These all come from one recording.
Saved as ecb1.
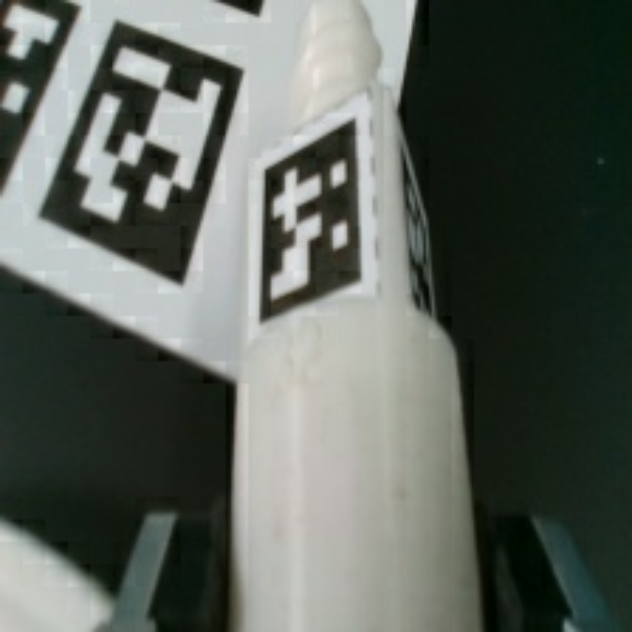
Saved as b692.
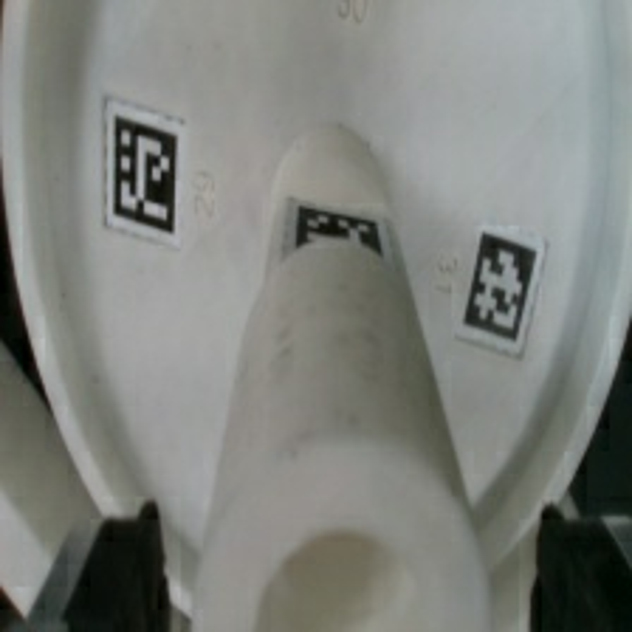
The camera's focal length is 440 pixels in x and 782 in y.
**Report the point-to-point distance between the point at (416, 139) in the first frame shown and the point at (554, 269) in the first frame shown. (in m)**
About 0.045 m

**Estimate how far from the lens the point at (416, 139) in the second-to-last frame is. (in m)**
About 0.138 m

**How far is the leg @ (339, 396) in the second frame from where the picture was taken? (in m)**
About 0.059 m

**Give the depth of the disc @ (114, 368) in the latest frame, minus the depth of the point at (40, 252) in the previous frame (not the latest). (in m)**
0.038 m

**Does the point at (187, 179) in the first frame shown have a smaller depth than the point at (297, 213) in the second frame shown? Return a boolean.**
False

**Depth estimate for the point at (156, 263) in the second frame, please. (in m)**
About 0.159 m

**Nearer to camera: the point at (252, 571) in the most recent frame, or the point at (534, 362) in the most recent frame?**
The point at (252, 571) in the most recent frame

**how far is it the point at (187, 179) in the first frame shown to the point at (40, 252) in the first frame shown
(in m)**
About 0.043 m

